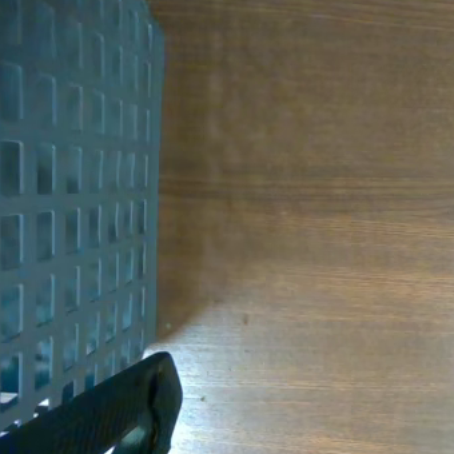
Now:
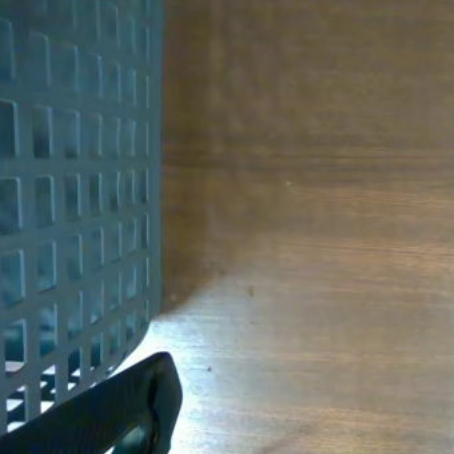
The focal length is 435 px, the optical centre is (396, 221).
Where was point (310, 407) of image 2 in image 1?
[304, 437]
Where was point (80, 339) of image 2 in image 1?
[75, 371]
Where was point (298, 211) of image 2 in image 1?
[293, 240]
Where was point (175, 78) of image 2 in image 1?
[175, 111]
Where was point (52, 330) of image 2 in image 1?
[48, 362]
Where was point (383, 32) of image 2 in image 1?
[377, 68]
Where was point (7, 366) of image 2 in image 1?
[1, 397]
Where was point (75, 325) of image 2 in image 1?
[70, 356]
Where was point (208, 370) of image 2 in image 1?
[202, 400]
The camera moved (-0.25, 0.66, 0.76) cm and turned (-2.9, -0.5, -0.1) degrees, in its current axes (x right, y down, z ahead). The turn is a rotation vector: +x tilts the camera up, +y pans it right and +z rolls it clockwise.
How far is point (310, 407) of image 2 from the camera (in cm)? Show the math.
Same point in image 1: (304, 437)
Lens distortion: small
Corrected for the turn = (304, 437) rotated by (2.9, 0.5, 0.1) degrees = (310, 410)
Parallax in y = 410 - 407 = 3 px, too small to triangulate
Depth ≈ 42.5 cm
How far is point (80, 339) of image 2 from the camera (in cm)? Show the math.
Same point in image 1: (75, 371)
Lens distortion: too large to triangulate
Depth ≈ 28.1 cm
